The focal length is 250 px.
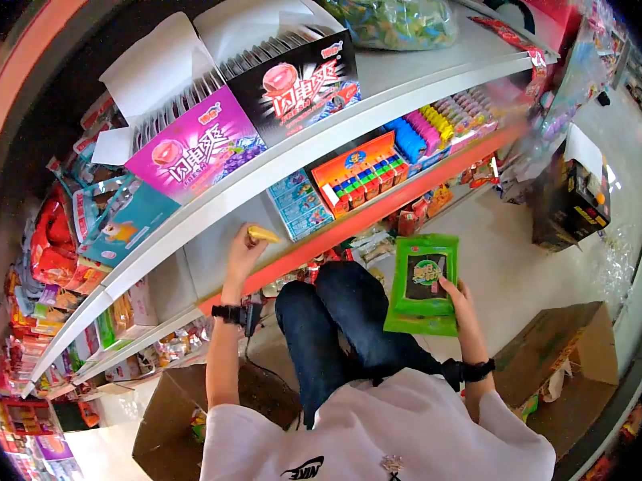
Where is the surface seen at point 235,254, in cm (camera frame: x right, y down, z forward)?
(-17.1, 2.8, 47.6)

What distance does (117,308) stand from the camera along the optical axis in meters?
0.553

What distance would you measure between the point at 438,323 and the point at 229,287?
0.402 m

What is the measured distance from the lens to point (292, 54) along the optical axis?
0.188 metres

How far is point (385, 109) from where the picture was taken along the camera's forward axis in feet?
0.952

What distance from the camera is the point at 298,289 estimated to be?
0.603 meters

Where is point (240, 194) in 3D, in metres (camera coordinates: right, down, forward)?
(-0.104, -0.060, 0.305)

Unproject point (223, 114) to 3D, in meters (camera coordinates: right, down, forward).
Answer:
(-0.098, -0.129, 0.213)

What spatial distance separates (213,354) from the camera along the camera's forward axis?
38.0 centimetres

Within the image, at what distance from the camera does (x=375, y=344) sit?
20.09 inches

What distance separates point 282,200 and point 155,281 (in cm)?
46.0

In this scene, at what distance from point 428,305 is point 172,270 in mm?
663

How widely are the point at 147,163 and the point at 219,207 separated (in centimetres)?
11.9

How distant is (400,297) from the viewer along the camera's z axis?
435mm

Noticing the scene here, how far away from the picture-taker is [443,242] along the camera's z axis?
46.3 centimetres

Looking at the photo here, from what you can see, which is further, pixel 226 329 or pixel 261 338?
pixel 261 338

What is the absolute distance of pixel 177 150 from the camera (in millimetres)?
219

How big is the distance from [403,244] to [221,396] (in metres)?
0.460

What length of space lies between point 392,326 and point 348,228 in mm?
258
